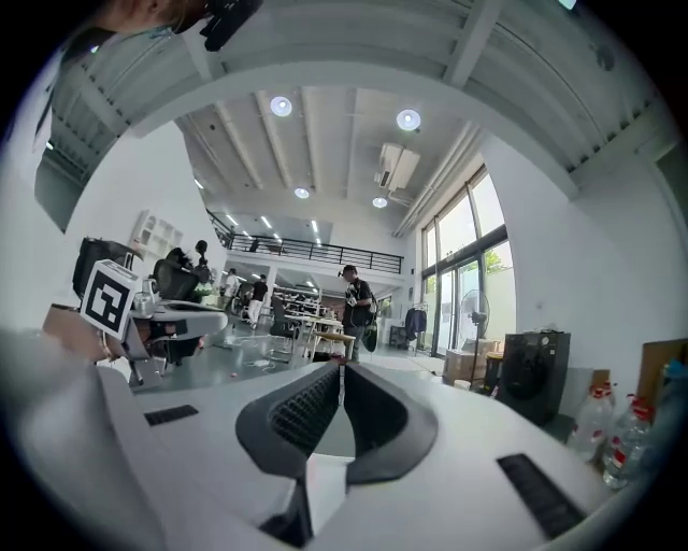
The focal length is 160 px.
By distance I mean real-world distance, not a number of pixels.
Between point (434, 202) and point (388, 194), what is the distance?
5.772ft

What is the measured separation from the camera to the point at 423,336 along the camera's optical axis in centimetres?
499.7

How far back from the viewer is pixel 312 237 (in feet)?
23.575

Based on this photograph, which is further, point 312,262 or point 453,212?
point 312,262

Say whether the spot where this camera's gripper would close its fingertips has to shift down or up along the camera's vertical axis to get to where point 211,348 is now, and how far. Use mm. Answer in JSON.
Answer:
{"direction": "down", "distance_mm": 1001}

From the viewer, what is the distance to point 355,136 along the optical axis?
4029 millimetres

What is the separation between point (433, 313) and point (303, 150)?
7.174 m

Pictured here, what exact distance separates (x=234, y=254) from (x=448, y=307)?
7957mm

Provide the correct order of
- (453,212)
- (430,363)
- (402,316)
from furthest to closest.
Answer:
(402,316), (453,212), (430,363)

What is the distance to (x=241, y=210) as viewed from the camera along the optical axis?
6.430m

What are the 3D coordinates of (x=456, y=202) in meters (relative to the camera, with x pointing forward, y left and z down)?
(4.036, -3.364, -2.221)

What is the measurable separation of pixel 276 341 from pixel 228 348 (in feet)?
4.938

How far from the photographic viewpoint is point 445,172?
3582 millimetres

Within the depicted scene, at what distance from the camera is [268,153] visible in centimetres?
505.3

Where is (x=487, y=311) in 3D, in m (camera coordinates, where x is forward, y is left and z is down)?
(2.541, -2.827, 0.681)

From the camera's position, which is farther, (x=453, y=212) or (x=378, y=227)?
(x=378, y=227)

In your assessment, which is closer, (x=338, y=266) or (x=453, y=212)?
(x=453, y=212)

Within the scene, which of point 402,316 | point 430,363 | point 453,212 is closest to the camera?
point 430,363

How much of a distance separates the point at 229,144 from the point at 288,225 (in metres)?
4.193

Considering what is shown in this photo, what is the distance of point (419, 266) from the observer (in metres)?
5.747

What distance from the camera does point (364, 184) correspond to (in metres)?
6.012

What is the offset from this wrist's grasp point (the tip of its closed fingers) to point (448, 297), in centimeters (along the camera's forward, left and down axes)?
(395.8, -294.5, 52.4)

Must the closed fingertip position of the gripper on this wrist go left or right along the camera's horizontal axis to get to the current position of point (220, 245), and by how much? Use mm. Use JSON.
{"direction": "left", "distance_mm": 3727}

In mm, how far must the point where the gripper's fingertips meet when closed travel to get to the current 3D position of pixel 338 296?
7157

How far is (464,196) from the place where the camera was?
367.3cm

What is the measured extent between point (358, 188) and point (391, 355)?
20.611 feet

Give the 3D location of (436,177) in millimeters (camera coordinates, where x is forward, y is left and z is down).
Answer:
(3815, -2648, -2848)
